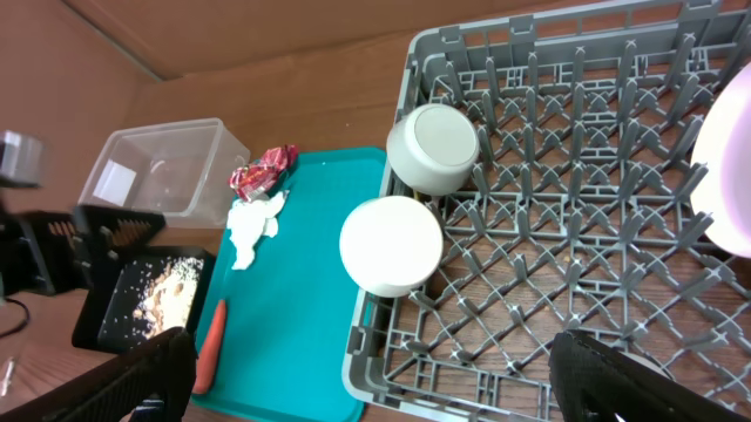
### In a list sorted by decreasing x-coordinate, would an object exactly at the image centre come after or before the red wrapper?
before

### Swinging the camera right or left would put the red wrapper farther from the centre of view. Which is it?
right

